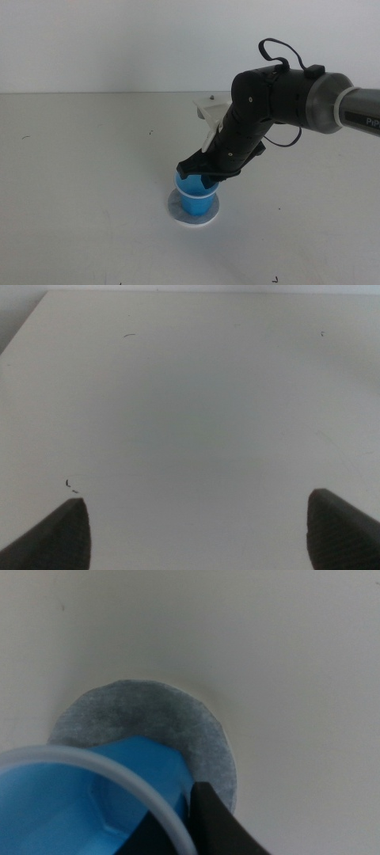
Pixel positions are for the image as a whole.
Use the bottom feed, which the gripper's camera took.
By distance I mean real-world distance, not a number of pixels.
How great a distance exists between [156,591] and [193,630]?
2.4 centimetres

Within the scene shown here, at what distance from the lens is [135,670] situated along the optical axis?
162 millimetres

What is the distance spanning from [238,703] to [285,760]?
0.032 meters

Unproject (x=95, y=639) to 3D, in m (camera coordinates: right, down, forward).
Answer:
(-0.043, -0.034, 0.162)

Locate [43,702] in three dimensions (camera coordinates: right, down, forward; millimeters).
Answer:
(-70, -5, 168)

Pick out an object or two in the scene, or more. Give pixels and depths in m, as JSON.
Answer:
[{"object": "mat", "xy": [159, 720], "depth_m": 0.158}, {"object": "cup", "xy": [55, 803], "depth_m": 0.145}]

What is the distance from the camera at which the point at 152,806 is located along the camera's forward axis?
9.8cm

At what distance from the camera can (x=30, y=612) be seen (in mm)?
163

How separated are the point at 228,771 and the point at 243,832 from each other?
2.83 inches

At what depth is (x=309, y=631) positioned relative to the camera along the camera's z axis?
154 millimetres

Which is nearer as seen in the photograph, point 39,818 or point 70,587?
point 39,818

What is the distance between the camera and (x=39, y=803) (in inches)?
5.58

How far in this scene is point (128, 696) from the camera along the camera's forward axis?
0.155m

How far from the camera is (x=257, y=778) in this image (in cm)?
16.1

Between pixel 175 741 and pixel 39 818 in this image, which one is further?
pixel 175 741

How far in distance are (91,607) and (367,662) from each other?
12.0 centimetres

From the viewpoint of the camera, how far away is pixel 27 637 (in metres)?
0.164
